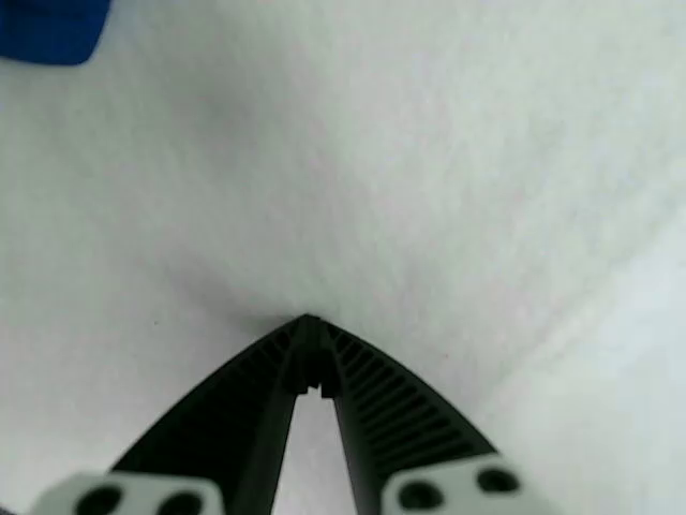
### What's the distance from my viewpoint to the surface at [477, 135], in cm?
Approximately 10.0 centimetres.

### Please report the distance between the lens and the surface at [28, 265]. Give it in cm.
Approximately 11.6 centimetres.

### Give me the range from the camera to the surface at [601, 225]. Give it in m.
Approximately 0.107 metres.

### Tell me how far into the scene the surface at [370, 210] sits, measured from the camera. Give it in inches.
Approximately 4.3 inches.

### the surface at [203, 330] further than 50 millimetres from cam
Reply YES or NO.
YES.

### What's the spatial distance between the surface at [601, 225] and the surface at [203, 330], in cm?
Approximately 9.7 centimetres.

